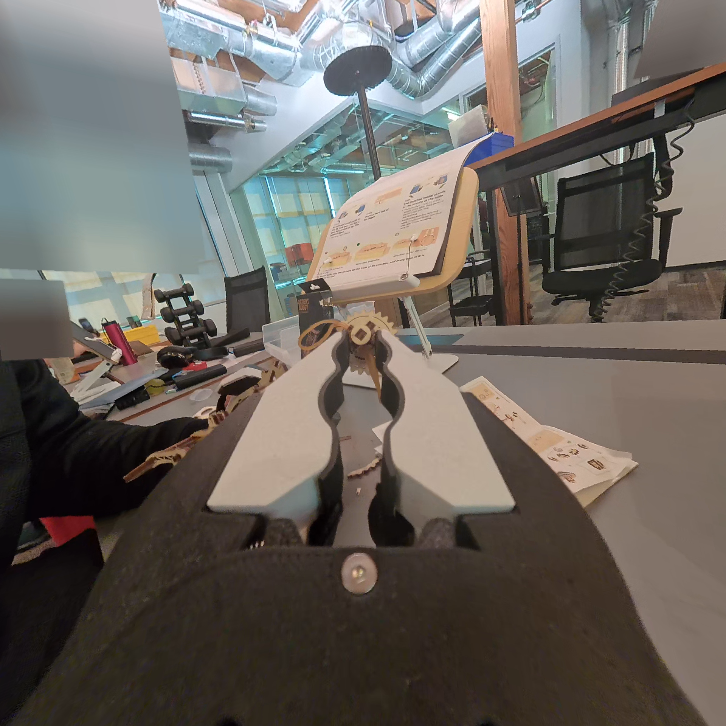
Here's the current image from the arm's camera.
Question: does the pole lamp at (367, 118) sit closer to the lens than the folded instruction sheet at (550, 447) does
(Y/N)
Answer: N

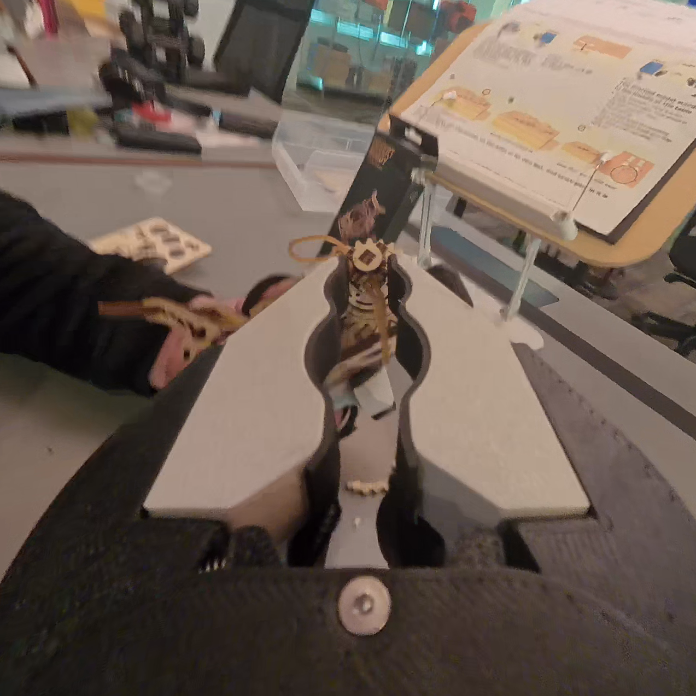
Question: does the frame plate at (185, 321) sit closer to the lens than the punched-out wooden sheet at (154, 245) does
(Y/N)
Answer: Y

